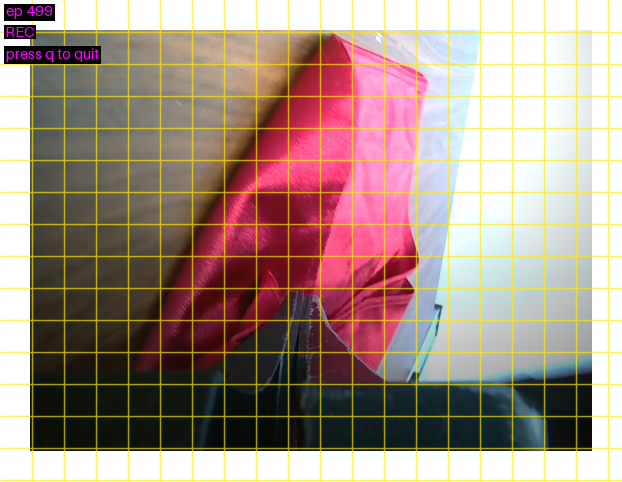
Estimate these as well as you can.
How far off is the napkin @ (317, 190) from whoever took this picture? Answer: approx. 14.4cm
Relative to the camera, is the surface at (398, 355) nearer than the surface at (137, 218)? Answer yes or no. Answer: no
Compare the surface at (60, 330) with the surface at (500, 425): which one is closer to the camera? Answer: the surface at (500, 425)
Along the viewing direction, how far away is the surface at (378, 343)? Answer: approx. 30.0cm
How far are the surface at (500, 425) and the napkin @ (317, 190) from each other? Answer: approx. 11.9cm
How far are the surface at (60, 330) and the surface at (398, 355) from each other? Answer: approx. 43.6cm
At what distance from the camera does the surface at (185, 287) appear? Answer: approx. 10.5cm
